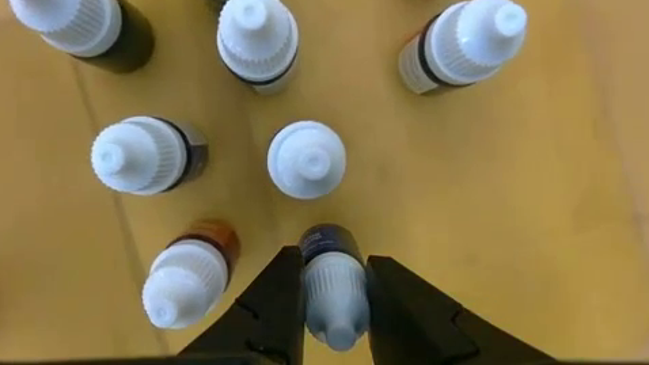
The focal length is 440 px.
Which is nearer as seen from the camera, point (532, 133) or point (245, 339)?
point (245, 339)

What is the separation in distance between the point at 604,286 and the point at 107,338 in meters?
0.16

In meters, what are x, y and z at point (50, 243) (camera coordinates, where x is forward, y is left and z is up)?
(0.128, 0.083, -0.019)

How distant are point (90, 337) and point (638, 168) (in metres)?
0.18

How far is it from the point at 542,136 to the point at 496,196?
0.074 ft

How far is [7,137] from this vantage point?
124 mm

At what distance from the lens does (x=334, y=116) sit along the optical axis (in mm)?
132

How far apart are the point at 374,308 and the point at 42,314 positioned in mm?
107

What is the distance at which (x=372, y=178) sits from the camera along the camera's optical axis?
134 millimetres

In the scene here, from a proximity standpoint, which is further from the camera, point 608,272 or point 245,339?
point 608,272

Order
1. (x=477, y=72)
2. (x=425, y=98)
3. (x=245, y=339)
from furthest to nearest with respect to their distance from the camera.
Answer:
(x=425, y=98)
(x=477, y=72)
(x=245, y=339)

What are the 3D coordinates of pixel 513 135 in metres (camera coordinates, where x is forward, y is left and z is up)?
(0.137, -0.057, 0.014)

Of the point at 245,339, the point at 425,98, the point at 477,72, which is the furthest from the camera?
the point at 425,98

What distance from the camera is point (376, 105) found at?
0.13m

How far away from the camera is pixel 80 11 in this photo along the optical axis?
0.281 feet

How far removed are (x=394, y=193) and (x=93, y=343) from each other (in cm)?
10.5

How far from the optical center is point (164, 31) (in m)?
0.12

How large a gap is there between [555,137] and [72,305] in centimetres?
15.8

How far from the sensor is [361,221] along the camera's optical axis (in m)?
0.14

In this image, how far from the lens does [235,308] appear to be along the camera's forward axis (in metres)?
0.07

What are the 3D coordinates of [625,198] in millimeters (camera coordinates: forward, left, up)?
(142, -94, -5)

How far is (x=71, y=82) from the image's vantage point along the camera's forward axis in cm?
12.4

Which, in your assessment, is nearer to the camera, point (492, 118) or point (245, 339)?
point (245, 339)
